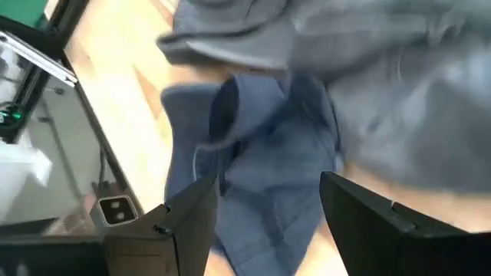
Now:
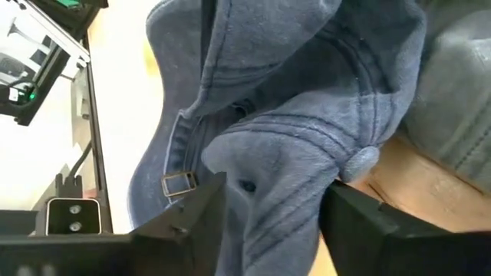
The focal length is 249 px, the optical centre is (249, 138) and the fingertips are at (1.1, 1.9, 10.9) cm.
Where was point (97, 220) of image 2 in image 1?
[130, 209]
